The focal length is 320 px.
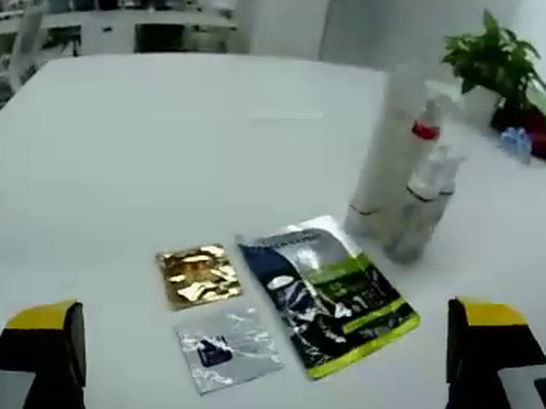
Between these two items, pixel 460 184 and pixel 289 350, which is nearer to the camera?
pixel 289 350

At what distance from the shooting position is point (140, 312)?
228mm

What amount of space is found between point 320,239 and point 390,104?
15.2 cm

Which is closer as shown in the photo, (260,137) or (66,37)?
(260,137)

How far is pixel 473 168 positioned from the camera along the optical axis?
1.881 feet

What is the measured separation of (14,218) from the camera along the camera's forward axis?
264mm

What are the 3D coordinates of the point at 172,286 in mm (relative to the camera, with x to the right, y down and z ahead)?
(-83, 70, 255)

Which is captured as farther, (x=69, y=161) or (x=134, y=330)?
(x=69, y=161)

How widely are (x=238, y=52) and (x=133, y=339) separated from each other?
295.8 centimetres

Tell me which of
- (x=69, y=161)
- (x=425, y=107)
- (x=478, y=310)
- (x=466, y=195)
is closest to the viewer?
(x=478, y=310)

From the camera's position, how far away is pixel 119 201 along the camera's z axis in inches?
12.85

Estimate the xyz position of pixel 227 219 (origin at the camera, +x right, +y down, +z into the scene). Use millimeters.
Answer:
(-48, 16, 337)

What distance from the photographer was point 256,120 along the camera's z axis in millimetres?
569

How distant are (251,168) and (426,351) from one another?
0.310 metres

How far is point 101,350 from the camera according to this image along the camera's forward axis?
19.2 cm

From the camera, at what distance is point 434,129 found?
301 mm

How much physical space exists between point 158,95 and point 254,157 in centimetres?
30.2

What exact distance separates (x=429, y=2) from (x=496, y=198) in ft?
8.222

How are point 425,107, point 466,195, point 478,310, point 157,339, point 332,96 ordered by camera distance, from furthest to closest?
1. point 332,96
2. point 466,195
3. point 425,107
4. point 157,339
5. point 478,310

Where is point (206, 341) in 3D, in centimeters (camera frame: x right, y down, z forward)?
(-4.8, 10.3, 22.1)

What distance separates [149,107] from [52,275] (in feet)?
1.338

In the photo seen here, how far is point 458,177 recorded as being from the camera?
0.527 meters

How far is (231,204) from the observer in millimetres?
361
